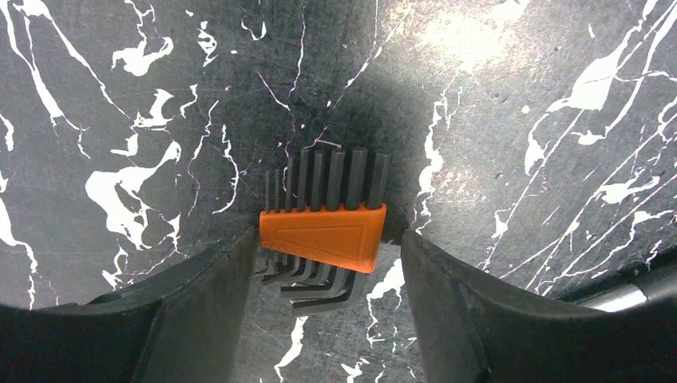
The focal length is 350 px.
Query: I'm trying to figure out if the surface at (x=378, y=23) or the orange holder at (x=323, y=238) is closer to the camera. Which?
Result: The surface at (x=378, y=23)
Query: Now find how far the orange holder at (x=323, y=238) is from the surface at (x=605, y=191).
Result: 115 mm
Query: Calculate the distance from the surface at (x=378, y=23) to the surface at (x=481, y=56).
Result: 37 mm
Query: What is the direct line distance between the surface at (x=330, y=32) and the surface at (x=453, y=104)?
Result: 49 mm
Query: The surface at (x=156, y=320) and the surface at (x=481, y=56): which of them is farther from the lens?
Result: The surface at (x=481, y=56)
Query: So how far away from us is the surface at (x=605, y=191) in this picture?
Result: 137 mm
